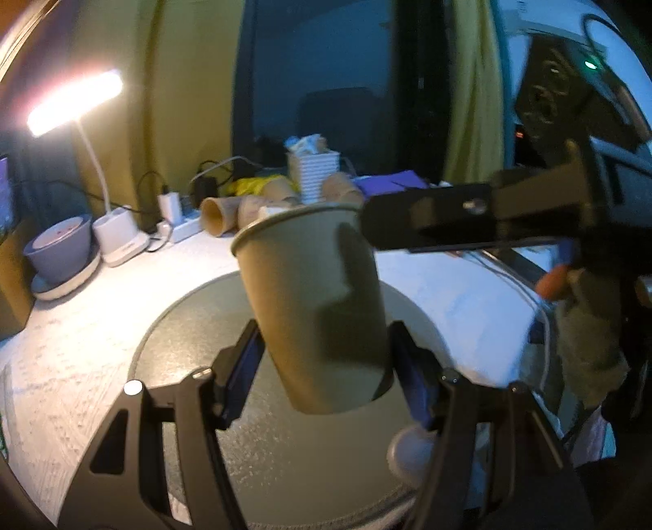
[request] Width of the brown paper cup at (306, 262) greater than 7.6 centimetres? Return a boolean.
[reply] False
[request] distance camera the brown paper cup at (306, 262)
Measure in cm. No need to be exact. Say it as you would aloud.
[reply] Nine centimetres
